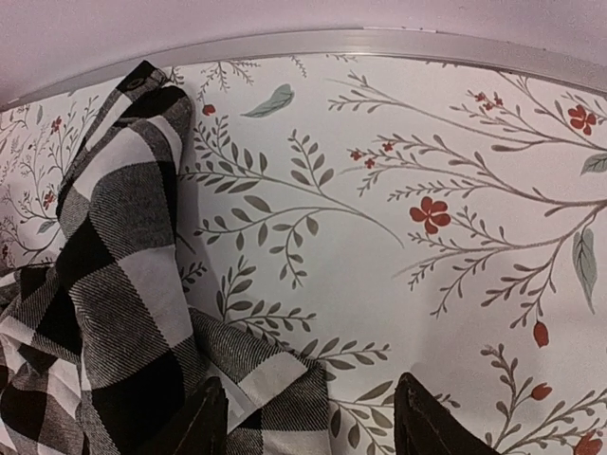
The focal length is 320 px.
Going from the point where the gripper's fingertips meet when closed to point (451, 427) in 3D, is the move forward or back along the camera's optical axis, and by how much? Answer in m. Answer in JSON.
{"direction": "back", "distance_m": 0.034}

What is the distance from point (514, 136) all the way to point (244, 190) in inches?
4.84

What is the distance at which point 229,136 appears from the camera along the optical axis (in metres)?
0.154

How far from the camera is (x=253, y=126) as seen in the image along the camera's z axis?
5.94 inches

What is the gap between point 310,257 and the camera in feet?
0.422

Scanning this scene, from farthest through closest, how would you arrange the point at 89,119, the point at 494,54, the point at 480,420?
the point at 89,119, the point at 494,54, the point at 480,420

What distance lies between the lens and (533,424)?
88mm

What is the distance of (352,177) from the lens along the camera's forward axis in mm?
131

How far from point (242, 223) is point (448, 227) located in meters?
0.086

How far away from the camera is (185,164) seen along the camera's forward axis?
158 millimetres

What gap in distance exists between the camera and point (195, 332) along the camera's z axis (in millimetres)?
119

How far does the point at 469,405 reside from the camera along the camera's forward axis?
0.098 metres

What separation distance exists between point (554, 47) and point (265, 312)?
20.9 centimetres

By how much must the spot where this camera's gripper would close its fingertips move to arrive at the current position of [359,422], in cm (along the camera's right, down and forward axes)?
(2.0, 2.4, 1.5)

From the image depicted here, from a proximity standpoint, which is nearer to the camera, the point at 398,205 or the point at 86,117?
the point at 398,205

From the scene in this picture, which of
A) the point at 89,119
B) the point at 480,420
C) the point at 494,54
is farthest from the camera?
the point at 89,119

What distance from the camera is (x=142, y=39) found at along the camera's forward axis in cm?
20.0

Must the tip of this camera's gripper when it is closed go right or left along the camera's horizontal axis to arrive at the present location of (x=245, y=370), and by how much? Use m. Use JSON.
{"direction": "left", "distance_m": 0.024}

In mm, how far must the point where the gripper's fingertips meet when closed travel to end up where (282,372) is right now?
20

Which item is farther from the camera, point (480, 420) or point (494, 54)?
point (494, 54)

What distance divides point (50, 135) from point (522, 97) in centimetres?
34.0

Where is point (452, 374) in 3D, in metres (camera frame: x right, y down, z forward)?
(0.055, 0.056, 0.103)

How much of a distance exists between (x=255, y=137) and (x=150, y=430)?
132 mm

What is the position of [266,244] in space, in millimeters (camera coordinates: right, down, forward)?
(-16, 8, 135)

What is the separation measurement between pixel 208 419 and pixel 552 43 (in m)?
0.232

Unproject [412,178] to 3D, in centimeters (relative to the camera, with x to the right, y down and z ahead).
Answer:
(4.3, -1.9, 12.4)

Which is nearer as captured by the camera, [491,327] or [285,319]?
[491,327]
